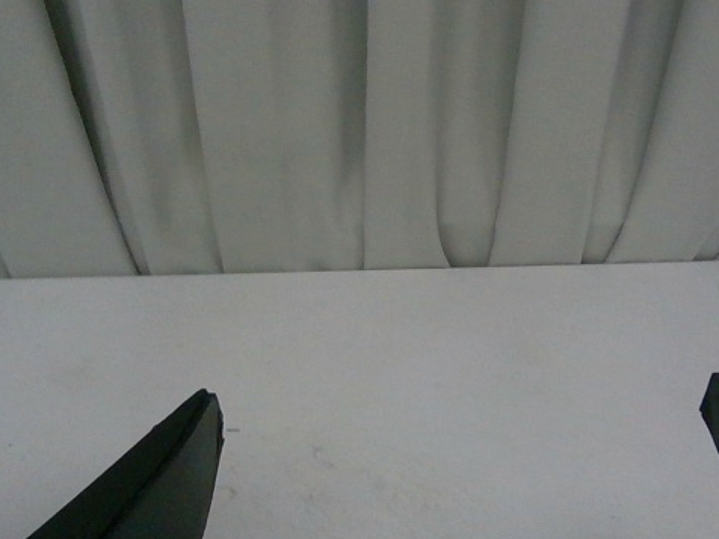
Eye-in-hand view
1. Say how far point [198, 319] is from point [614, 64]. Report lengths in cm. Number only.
41.2
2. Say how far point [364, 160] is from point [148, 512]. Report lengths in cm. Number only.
46.2
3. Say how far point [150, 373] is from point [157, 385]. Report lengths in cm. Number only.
1.7
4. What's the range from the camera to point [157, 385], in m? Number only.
0.483
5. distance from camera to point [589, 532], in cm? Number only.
36.2
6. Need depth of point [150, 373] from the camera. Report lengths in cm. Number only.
49.5
